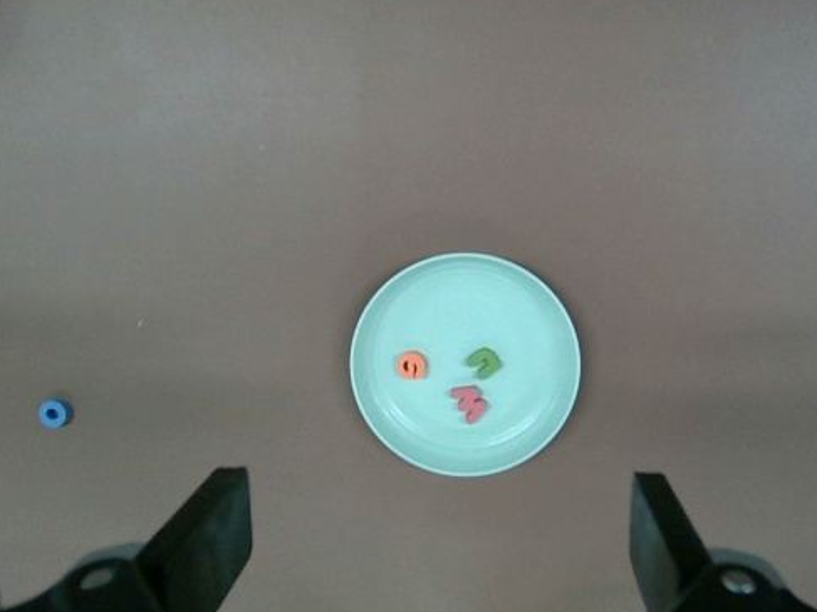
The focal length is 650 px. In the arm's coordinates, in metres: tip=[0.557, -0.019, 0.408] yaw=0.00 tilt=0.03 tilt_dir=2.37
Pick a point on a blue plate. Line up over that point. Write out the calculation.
Blue plate: pixel (453, 306)
Spot straight below the gripper: (482, 276)
Gap right in the picture ≈ -0.026 m
Gap up in the picture ≈ -0.027 m
Picture right, in the arm's axes = (cos(yaw), sin(yaw)) = (cos(0.00), sin(0.00)) = (1.000, 0.000)
Picture up, in the arm's axes = (-sin(yaw), cos(yaw)) = (0.000, 1.000)
Move = gap right × picture right + gap up × picture up = -0.026 × (1.000, 0.000) + (-0.027) × (0.000, 1.000) = (-0.026, -0.027) m
New position = tip + move = (0.557, -0.019) + (-0.026, -0.027) = (0.531, -0.046) m
Length of the move = √((-0.026)² + (-0.027)²) = 0.037 m
Lined up before moving (within 0.02 m)? 0.037 ≥ 0.02, so no
